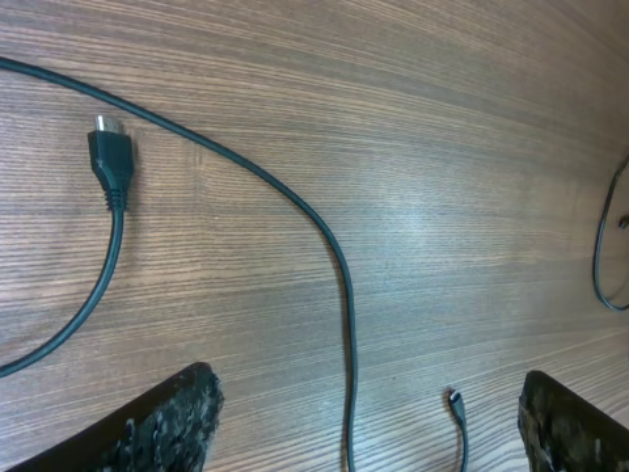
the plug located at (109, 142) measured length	53mm
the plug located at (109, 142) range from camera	224mm
